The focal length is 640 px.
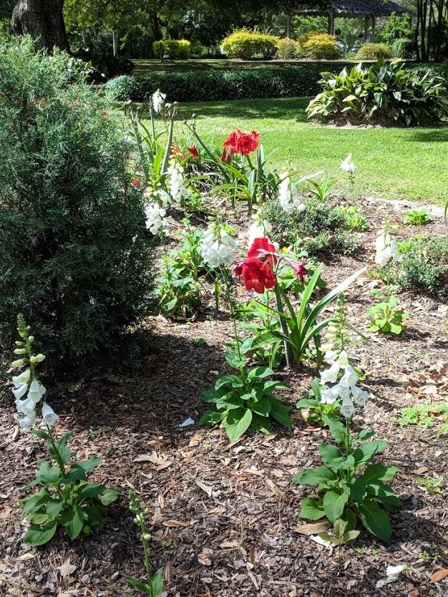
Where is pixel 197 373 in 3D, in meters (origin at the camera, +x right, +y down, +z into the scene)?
(-0.14, 0.41, 3.41)

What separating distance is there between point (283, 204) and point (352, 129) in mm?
7852

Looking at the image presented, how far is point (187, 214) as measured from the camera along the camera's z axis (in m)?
5.90

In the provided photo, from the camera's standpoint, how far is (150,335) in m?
3.57

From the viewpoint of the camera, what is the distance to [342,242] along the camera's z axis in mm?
5053

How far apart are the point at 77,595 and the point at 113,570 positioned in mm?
143

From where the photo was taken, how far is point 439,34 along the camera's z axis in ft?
73.8

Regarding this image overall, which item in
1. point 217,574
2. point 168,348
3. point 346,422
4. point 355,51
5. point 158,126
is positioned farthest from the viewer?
point 355,51

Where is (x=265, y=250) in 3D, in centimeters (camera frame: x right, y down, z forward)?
(18, -20, 279)

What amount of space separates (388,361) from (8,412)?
2.03 metres

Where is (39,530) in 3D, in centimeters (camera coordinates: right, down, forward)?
(-69, 86, 235)

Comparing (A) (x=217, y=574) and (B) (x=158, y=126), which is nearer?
(A) (x=217, y=574)

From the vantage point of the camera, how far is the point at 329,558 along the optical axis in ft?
7.33

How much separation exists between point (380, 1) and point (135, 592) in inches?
1928

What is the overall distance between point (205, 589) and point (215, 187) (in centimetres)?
410

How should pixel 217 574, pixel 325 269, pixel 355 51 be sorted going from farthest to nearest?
pixel 355 51 > pixel 325 269 > pixel 217 574

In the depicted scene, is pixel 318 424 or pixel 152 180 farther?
pixel 152 180

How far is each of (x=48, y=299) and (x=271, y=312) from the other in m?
1.14

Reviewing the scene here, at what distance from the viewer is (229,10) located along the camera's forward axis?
59.4ft

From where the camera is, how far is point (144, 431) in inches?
117

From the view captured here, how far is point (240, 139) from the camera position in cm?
490

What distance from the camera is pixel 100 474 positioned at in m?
2.69

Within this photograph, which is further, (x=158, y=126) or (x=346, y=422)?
(x=158, y=126)
